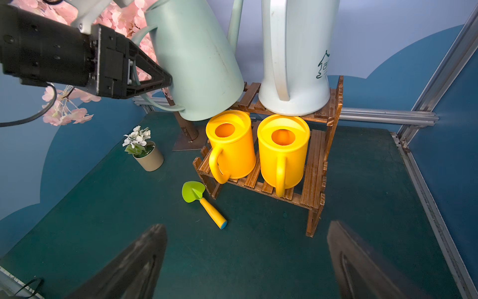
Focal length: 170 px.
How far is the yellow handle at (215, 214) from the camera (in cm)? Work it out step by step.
Real size ≈ 10.5 cm
Edges: (201, 198), (225, 226)
Apparent size = sqrt((225 - 201)^2 + (226 - 198)^2) = 37 px
Distance = focal length * real size / apparent size = 170 * 10.5 / 37 = 48.2 cm
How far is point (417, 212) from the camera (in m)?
0.428
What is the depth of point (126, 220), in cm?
53.1
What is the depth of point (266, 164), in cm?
32.4
